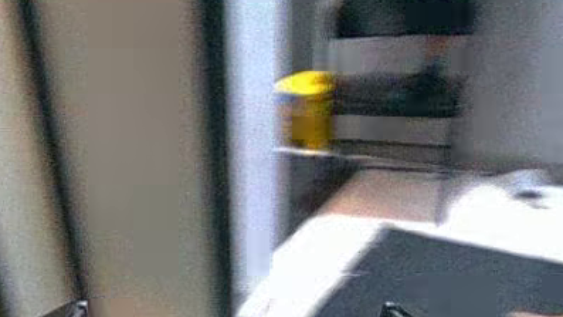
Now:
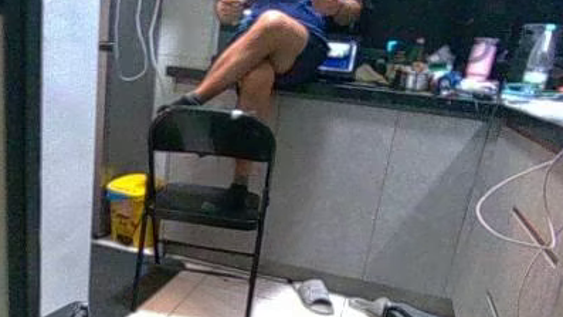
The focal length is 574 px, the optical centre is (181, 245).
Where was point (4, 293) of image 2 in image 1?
[202, 200]
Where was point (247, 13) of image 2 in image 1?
out of view
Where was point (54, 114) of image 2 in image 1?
[241, 5]
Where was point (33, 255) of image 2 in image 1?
[228, 159]
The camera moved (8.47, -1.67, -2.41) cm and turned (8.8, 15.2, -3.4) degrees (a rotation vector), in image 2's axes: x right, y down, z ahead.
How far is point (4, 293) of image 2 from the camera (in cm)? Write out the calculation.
In image 1: (202, 200)
Lens distortion: small
Corrected for the turn = (202, 200) rotated by (-8.8, -15.2, 3.4) degrees = (47, 286)
Disparity in x = 47 - 4 = 43 px
Pixels from centre = 47 - 181 = -134 px
Depth = (focal length · move right - pixels from centre · move ahead) / disparity = (574 · 8.47 - (-134) · (-2.41)) / 43 = (4861.78 - 322.94) / 43 = 4538.84 / 43 = 105.6 cm
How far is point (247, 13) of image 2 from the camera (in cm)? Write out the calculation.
In image 1: out of view, so can't triangulate
Depth by eye ≈ 182.5 cm
